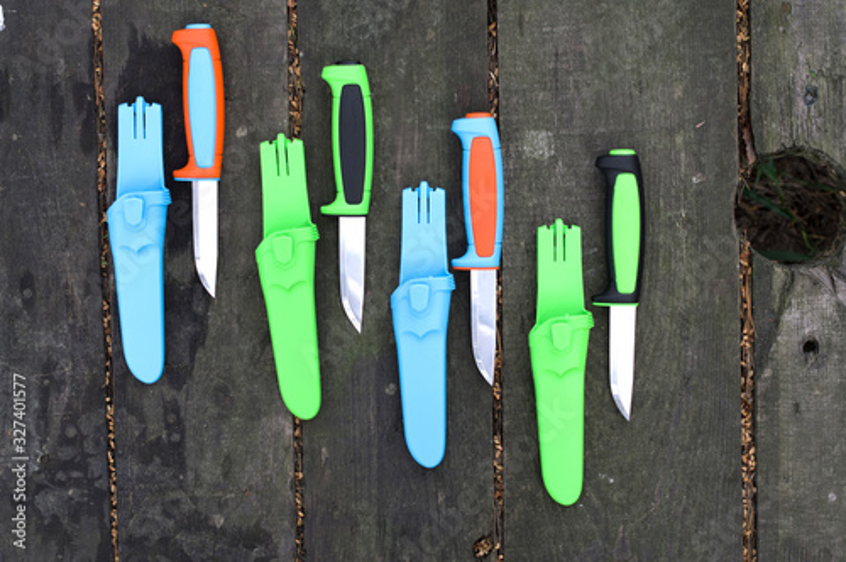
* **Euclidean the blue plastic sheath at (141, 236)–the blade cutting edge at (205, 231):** 48 millimeters
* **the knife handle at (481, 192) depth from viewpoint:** 800 millimeters
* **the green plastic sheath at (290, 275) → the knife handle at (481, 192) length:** 157 millimeters
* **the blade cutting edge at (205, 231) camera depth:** 816 millimeters
